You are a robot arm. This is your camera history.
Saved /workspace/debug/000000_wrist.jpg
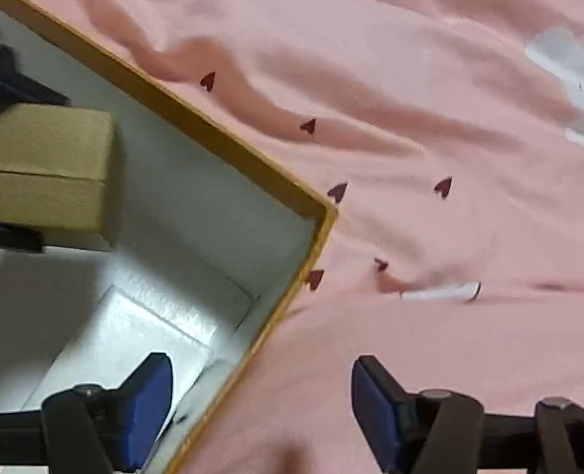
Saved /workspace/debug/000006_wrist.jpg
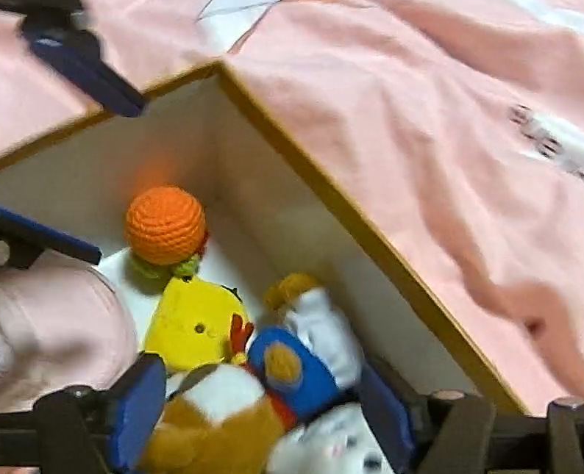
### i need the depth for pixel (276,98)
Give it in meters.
0.331 metres.

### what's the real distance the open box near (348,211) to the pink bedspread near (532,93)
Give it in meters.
0.290 metres.

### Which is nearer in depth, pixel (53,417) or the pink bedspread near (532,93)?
Pixel (53,417).

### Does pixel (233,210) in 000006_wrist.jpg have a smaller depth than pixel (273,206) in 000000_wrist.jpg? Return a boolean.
False

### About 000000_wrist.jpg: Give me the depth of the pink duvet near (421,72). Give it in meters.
0.369 metres.

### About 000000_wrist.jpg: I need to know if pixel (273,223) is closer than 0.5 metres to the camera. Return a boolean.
True

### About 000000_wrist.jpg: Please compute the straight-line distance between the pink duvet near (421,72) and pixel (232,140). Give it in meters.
0.216 metres.

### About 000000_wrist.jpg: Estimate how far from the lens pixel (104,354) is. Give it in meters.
0.250 metres.

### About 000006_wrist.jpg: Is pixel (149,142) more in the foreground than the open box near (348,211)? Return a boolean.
False

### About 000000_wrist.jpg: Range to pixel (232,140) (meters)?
0.204 metres.

